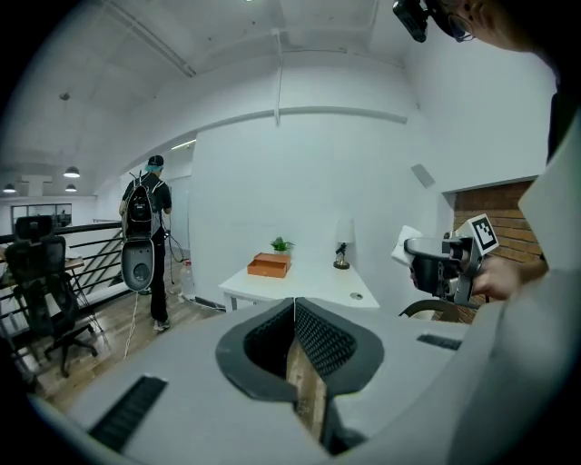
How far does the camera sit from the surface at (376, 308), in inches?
20.9
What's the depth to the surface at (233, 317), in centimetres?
7.4
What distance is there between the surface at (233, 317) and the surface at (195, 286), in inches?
77.1
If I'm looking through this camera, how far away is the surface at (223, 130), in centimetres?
119.9
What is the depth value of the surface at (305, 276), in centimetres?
86.2
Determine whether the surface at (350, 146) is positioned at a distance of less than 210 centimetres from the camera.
yes
